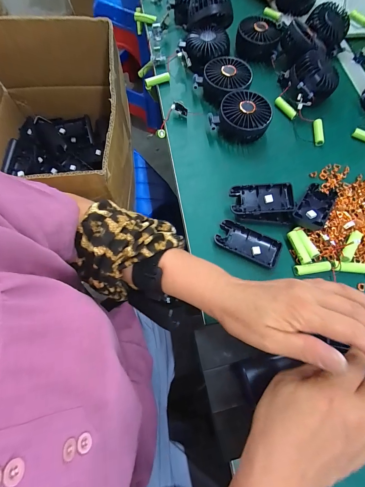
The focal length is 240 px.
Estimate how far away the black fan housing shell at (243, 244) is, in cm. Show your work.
Endpoints: (216, 234), (276, 261)
Physical size ~ 9.7 cm
Size in pixels = sqrt((276 - 216)**2 + (261 - 234)**2) = 66 px
Depth = focal length * physical size / size in pixels = 240 * 9.7 / 66 = 35.3 cm
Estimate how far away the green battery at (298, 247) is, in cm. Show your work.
Endpoints: (289, 231), (307, 263)
Physical size ~ 5.3 cm
Size in pixels = sqrt((307 - 289)**2 + (263 - 231)**2) = 37 px
Depth = focal length * physical size / size in pixels = 240 * 5.3 / 37 = 34.4 cm
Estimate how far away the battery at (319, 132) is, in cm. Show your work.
Endpoints: (317, 118), (319, 146)
Physical size ~ 5.0 cm
Size in pixels = sqrt((319 - 317)**2 + (146 - 118)**2) = 28 px
Depth = focal length * physical size / size in pixels = 240 * 5.0 / 28 = 42.9 cm
